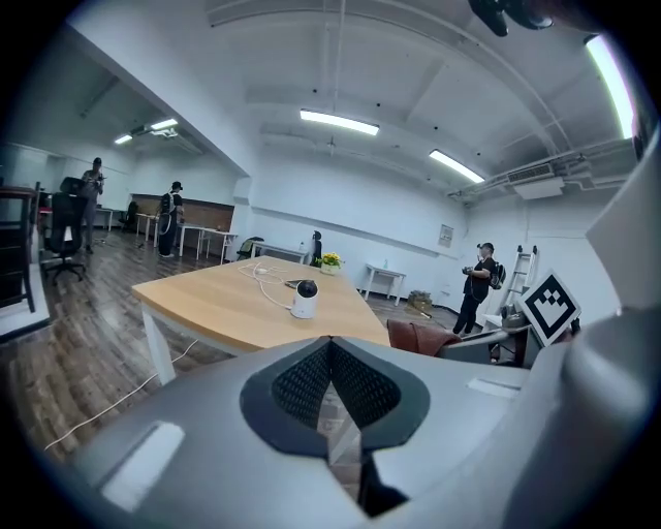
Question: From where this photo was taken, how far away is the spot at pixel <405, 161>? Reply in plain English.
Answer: The camera is 2.96m from the spot at pixel <405, 161>.

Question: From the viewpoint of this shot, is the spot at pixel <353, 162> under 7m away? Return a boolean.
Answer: true

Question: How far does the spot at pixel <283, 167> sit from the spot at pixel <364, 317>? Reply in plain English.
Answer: ~3.80m

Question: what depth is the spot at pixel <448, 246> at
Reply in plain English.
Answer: The camera is 3.58m from the spot at pixel <448, 246>.

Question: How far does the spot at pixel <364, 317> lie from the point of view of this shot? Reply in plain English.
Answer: 0.56m from the camera.

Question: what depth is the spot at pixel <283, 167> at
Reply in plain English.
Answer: Its depth is about 3.25m.

